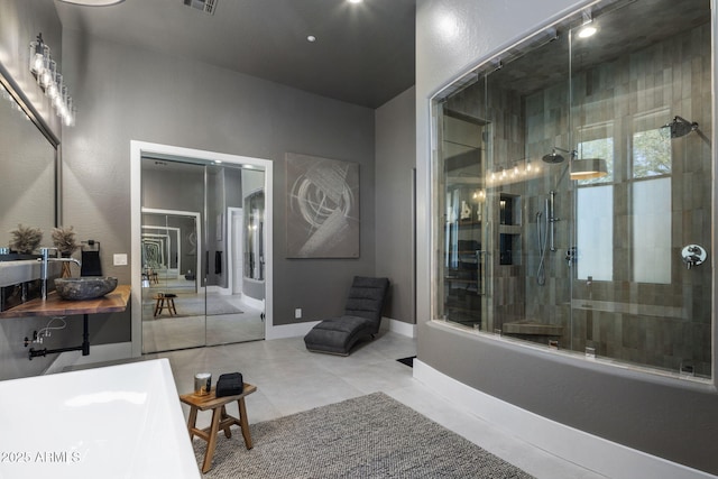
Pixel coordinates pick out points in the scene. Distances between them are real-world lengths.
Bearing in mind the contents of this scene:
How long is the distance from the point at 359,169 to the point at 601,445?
4.38m

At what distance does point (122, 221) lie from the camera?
12.5 feet

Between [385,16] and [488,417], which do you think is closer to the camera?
[488,417]

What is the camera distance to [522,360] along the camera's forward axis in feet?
7.35

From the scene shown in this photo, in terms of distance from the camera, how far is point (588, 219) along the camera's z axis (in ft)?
11.8

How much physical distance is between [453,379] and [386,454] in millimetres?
923

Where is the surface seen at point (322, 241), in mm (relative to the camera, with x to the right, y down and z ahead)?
(-524, 32, 5047)

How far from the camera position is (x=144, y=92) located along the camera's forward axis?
3936 mm

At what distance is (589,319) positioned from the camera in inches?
127

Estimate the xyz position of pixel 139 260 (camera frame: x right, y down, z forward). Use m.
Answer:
(-2.40, 0.23, 3.85)

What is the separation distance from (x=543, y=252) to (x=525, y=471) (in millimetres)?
2543

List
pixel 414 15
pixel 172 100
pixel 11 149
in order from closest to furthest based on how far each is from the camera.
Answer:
1. pixel 11 149
2. pixel 414 15
3. pixel 172 100

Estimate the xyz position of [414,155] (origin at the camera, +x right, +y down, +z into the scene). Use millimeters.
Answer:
(765, -1159, 4840)

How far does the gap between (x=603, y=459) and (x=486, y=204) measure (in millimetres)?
2251

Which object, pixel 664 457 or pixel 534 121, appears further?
pixel 534 121

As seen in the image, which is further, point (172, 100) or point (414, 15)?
point (172, 100)

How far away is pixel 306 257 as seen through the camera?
4926 mm

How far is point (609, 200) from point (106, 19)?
17.2 ft

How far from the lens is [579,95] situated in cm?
351

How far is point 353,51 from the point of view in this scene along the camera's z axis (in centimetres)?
399

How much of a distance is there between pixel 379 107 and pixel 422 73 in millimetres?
2410

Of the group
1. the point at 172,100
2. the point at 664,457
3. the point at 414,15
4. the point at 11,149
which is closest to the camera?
the point at 664,457

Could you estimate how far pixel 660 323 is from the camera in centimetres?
299
